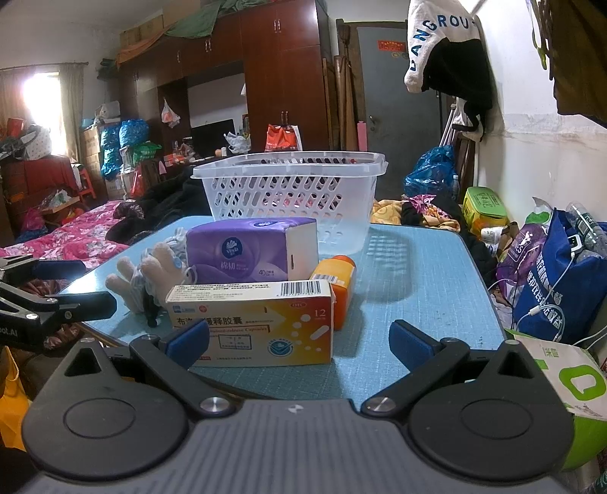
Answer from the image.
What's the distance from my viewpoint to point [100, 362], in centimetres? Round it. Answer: Somewhere near 6 centimetres.
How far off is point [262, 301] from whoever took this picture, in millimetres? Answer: 184 millimetres, roughly.
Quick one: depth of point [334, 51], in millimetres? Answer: It's 2367 millimetres away.
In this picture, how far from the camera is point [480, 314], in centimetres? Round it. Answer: About 26 centimetres.
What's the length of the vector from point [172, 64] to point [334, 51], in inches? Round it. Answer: It comes to 70 inches.
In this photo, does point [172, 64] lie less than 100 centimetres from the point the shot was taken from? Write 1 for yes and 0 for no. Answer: 0
